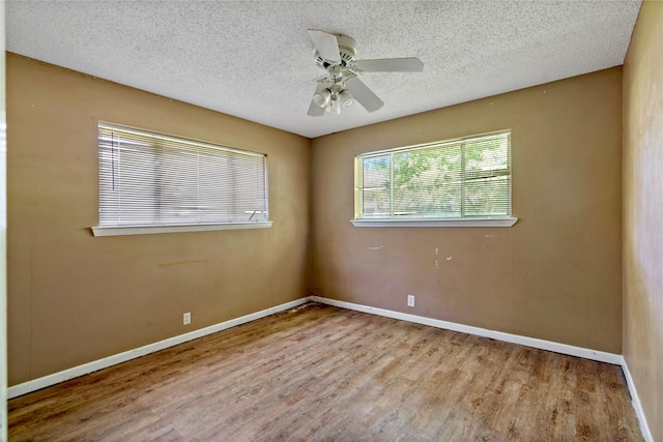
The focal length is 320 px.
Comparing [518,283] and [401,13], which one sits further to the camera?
[518,283]

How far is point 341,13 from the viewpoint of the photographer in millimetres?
1839

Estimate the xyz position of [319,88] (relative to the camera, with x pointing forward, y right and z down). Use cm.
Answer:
(228, -9, -95)

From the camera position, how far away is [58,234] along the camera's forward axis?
240 cm

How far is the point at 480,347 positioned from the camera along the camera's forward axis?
2973mm

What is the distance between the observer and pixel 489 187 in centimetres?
320

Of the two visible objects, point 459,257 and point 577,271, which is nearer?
point 577,271

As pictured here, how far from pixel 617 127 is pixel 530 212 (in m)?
0.90

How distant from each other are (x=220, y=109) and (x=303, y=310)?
2680mm

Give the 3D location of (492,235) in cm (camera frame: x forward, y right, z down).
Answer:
(314, 160, 14)

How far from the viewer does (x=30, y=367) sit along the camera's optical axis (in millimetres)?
2270

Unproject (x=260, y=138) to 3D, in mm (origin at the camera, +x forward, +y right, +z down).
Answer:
(3957, -887, -1036)

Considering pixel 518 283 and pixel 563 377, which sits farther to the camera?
pixel 518 283

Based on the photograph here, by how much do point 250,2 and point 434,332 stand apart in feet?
10.7

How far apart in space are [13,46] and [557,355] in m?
4.76

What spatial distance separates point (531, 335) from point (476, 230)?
109 cm

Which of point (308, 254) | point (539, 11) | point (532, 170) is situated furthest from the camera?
point (308, 254)

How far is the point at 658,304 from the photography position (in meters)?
1.52

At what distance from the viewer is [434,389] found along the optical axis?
227cm

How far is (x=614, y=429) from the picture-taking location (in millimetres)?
1831

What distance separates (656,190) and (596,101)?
1.46 meters

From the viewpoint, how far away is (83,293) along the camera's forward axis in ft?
8.28

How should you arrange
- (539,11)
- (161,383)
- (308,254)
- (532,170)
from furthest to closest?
(308,254), (532,170), (161,383), (539,11)
